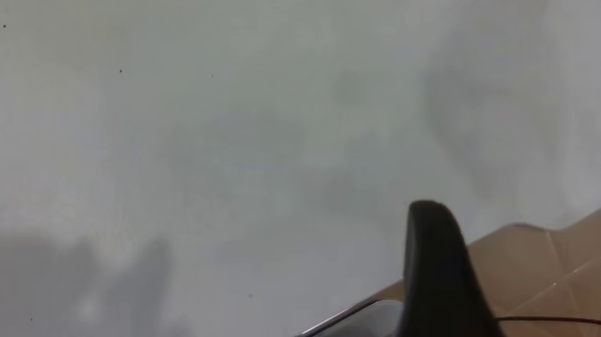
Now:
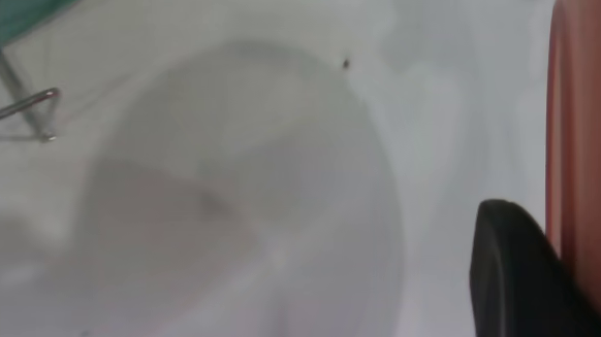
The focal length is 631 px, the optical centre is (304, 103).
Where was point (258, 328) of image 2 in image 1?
[236, 105]
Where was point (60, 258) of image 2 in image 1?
[112, 22]
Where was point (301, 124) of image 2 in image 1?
out of view
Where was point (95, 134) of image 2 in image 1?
out of view
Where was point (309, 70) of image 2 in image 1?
out of view
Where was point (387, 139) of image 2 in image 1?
[357, 10]
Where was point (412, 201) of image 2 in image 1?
[368, 57]
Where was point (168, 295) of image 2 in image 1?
[178, 65]
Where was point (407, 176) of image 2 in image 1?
[368, 39]
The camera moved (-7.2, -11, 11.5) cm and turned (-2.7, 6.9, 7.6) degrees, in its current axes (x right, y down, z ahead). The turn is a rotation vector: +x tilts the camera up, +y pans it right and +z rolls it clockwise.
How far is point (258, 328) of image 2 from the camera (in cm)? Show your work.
Same point in image 1: (236, 105)
Lens distortion: small
Without the rotation = (236, 105) rotated by (2.7, -6.9, -7.6) degrees = (157, 89)
Parallax in y = 89 - 328 = -239 px
Pixels from centre = 89 - 103 = -14 px
Depth = (focal length · move down - pixels from centre · move ahead) / parallax = (631 · (-11) - (-14) · 11.5) / (-239) = (-6941 - (-161)) / (-239) = -6780 / (-239) = 28.4 cm
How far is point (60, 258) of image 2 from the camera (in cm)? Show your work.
Same point in image 1: (112, 22)
Lens distortion: small
Without the rotation = (112, 22) rotated by (2.7, -6.9, -7.6) degrees = (12, 20)
Parallax in y = 20 - 258 = -238 px
Pixels from centre = 20 - 103 = -83 px
Depth = (focal length · move down - pixels from centre · move ahead) / parallax = (631 · (-11) - (-83) · 11.5) / (-238) = (-6941 - (-954.5)) / (-238) = -5986.5 / (-238) = 25.2 cm
